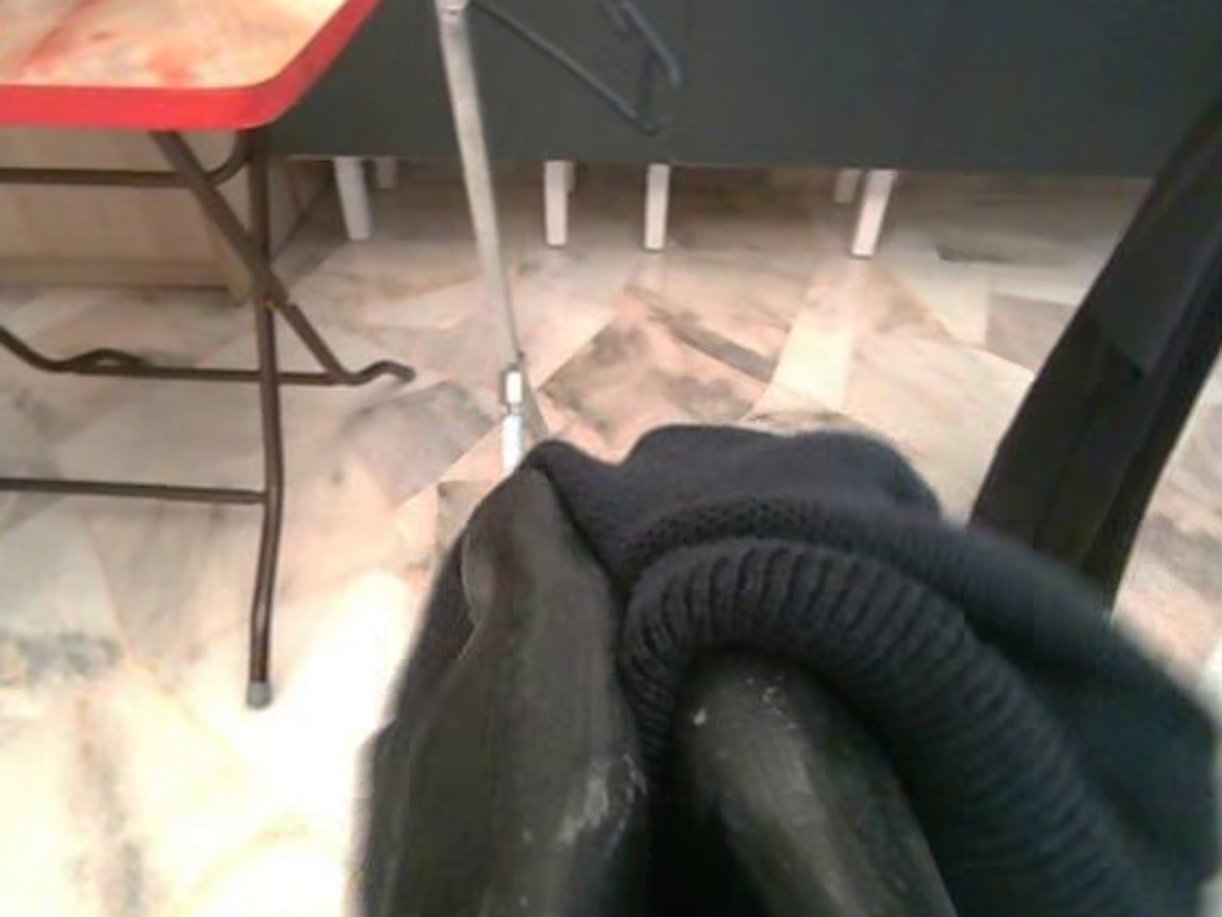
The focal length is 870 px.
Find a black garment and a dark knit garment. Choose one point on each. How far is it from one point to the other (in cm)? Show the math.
Black garment: pixel (1151, 324), depth ≈ 53.4 cm
Dark knit garment: pixel (1051, 755), depth ≈ 6.4 cm
Gap in the image plane ≈ 36.5 cm
Depth gap = 53.4 - 6.4 = 47.0 cm
Straight-line distance = √(gap in the image plane² + depth gap²) = √(36.5² + 47.0²) = 59.5 cm
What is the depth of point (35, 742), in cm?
91.8
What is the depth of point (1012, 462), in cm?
82.7
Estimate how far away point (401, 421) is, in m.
1.286
